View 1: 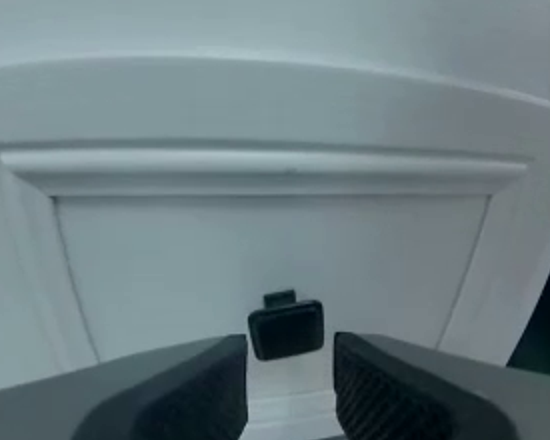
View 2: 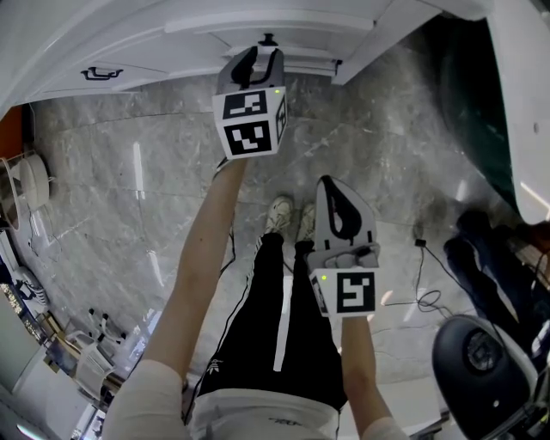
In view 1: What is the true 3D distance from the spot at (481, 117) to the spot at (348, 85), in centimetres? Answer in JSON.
{"estimate_cm": 7.5}
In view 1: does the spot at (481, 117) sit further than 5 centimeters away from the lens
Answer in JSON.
{"estimate": true}
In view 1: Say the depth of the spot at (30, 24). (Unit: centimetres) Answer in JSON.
{"estimate_cm": 7.9}
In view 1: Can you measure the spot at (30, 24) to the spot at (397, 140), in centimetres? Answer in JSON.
{"estimate_cm": 14.6}
